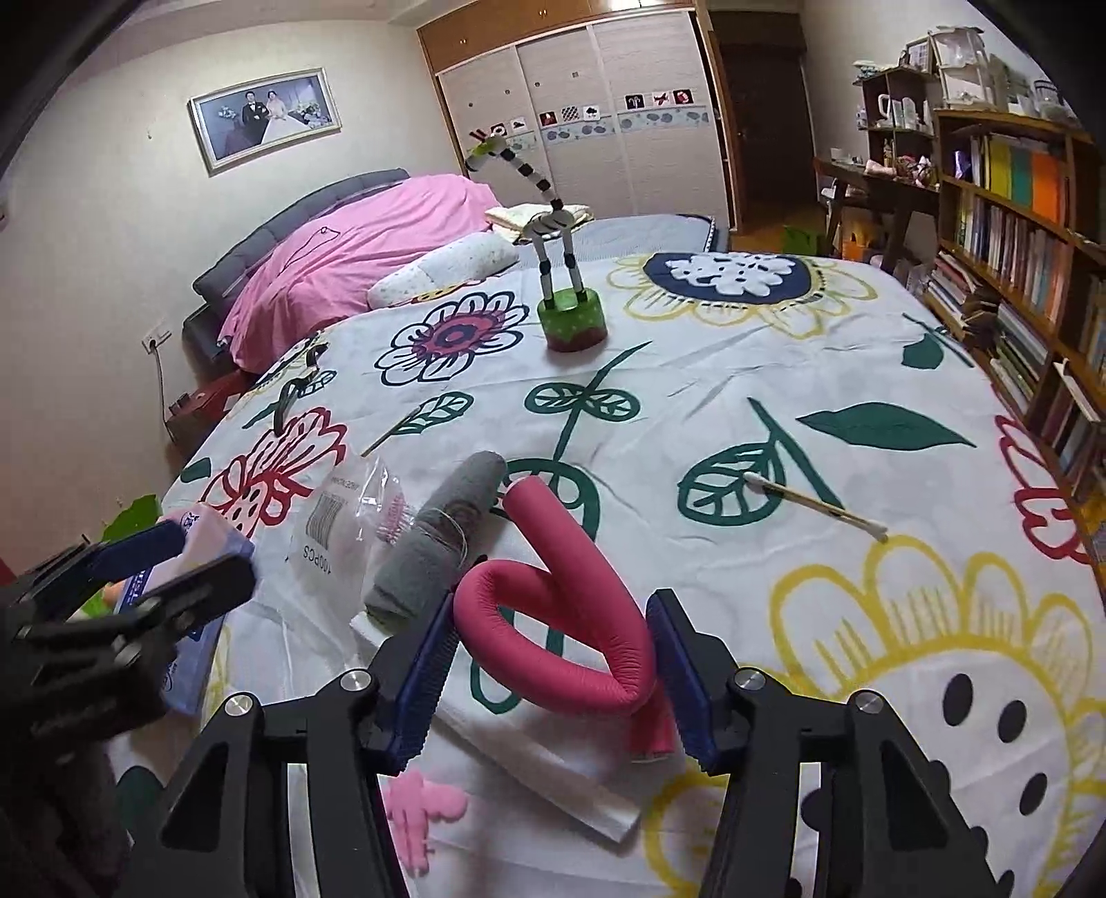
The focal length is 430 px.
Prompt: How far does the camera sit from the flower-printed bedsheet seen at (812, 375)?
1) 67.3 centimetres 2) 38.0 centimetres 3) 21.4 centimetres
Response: 3) 21.4 centimetres

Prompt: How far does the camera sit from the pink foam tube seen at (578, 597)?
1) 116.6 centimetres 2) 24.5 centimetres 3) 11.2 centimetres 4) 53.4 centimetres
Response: 3) 11.2 centimetres

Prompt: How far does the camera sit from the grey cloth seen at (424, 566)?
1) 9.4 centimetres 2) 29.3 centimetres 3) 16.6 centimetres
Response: 3) 16.6 centimetres

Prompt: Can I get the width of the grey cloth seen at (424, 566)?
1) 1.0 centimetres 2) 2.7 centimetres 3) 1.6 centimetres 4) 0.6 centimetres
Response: 2) 2.7 centimetres

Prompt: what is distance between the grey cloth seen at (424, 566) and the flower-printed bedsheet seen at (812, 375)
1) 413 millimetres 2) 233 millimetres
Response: 2) 233 millimetres

